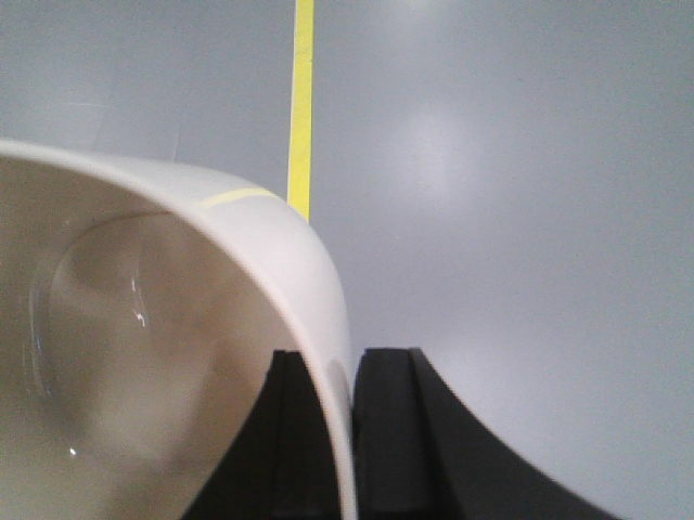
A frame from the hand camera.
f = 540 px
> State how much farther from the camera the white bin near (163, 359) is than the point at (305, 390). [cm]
9.3
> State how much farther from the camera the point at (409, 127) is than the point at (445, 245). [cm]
33.3
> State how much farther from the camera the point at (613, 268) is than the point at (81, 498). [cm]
101.4
